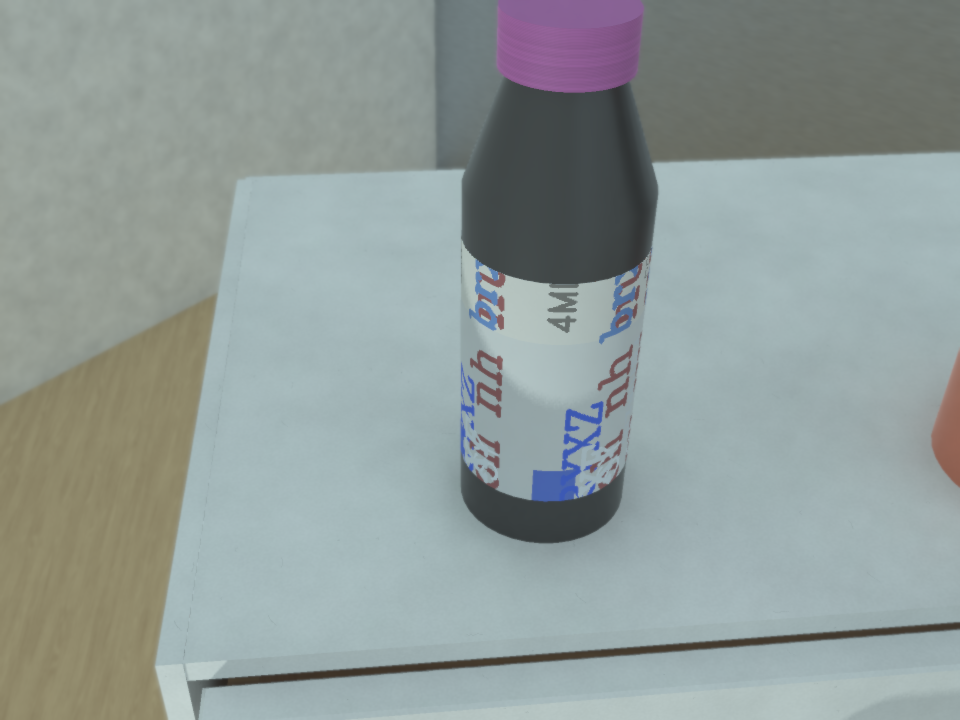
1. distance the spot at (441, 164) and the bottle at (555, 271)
147 inches
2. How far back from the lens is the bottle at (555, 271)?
9 inches
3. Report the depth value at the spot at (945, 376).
14 inches
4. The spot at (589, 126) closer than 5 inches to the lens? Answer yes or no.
no
